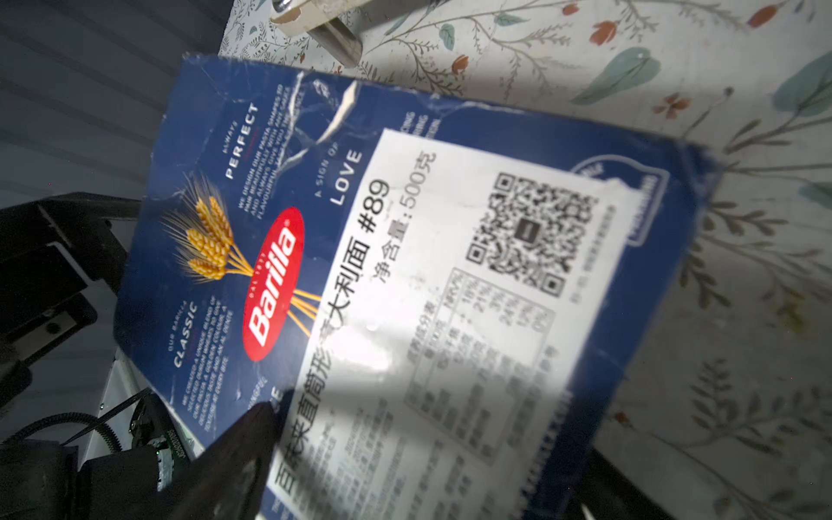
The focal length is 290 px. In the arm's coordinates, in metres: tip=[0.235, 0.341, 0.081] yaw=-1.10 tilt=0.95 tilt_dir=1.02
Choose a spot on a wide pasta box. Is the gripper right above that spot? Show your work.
Wide pasta box: pixel (403, 262)
Going straight down, the gripper lands at: (397, 420)
Error right in the image ≈ 0.019 m
Error up in the image ≈ 0.041 m
Image right, in the arm's axes = (cos(yaw), sin(yaw)) = (cos(-1.10), sin(-1.10)) = (0.454, -0.891)
Image up, in the arm's axes = (-sin(yaw), cos(yaw)) = (0.891, 0.454)
Move = error right × image right + error up × image up = 0.019 × (0.454, -0.891) + 0.041 × (0.891, 0.454) = (0.045, 0.002) m
New position = tip + move = (0.235, 0.341) + (0.045, 0.002) = (0.280, 0.343) m
Distance to move = √(0.045² + 0.002²) = 0.045 m
Lined up (within 0.02 m)? 0.045 ≥ 0.02, so no
